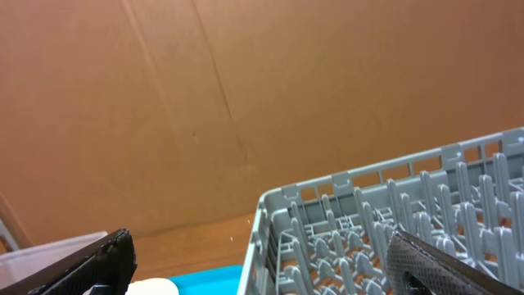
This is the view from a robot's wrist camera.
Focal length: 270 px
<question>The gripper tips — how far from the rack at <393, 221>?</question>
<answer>Approx. 420 mm.</answer>
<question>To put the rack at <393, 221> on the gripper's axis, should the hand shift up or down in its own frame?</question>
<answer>Down.</answer>
